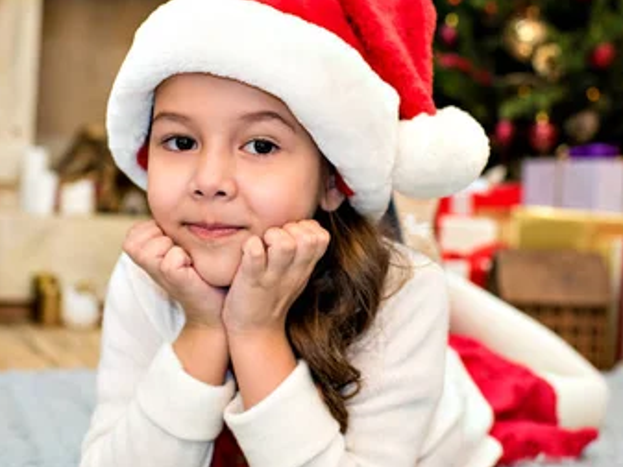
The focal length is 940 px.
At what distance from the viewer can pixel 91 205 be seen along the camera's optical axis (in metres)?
2.47

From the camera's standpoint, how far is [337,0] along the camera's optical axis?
0.71 meters

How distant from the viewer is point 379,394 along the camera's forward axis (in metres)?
0.72

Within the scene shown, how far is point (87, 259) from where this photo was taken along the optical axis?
2.42 m

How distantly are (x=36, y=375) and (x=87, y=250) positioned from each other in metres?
0.97

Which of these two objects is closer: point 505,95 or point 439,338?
point 439,338

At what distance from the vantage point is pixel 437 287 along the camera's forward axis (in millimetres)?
775

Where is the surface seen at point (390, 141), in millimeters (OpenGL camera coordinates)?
(60, 70, -712)

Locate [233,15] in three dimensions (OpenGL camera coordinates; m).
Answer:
(-0.05, 0.15, -0.65)

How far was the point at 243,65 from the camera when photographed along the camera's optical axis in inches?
25.3

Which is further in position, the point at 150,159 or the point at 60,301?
the point at 60,301

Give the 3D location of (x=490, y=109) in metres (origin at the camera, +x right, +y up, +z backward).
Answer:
(0.46, 0.32, -2.44)

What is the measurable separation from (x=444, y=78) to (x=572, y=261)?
2.13ft

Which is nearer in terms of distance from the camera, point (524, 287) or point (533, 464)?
point (533, 464)

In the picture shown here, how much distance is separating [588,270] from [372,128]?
4.32ft

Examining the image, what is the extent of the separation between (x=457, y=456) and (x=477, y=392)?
11 centimetres

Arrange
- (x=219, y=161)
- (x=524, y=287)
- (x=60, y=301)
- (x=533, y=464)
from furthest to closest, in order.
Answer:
(x=60, y=301)
(x=524, y=287)
(x=533, y=464)
(x=219, y=161)

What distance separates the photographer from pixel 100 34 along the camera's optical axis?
2.87 meters

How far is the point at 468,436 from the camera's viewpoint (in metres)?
0.95

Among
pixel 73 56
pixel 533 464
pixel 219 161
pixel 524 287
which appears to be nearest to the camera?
pixel 219 161

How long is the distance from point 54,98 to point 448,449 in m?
2.26

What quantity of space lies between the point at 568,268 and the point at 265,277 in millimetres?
1357

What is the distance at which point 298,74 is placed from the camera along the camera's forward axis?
65 cm
